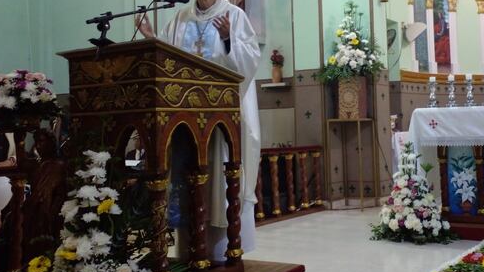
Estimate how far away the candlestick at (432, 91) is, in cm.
623.8
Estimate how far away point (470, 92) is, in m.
6.168
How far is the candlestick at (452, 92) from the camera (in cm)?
618.2
